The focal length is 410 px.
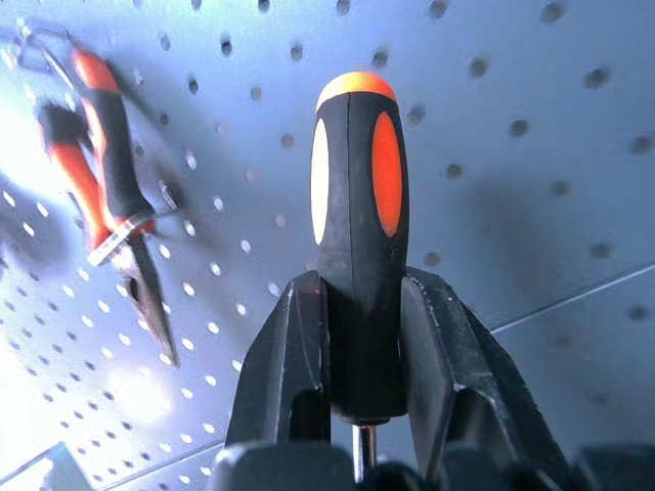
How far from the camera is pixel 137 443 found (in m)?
0.26

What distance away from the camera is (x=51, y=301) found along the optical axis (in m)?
0.24

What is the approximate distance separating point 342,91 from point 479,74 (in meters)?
0.07

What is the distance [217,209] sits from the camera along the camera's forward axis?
0.18 meters

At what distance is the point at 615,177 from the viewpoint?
0.418 ft

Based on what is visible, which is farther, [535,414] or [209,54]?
[209,54]

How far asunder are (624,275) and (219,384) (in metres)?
0.19

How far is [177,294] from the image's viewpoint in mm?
206

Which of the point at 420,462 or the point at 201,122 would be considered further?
the point at 201,122

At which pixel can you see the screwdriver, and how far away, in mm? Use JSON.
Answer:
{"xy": [355, 236], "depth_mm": 88}

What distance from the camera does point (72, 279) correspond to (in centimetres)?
22.9

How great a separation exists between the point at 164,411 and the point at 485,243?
0.20m

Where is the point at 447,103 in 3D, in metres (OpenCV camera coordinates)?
(0.042, -0.050, 0.139)

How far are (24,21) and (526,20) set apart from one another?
21.4 centimetres

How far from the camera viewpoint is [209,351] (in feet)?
0.69

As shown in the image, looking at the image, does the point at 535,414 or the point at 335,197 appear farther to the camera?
the point at 335,197

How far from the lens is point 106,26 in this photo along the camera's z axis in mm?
171

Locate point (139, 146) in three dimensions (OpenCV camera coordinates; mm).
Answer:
(-87, -47, 185)
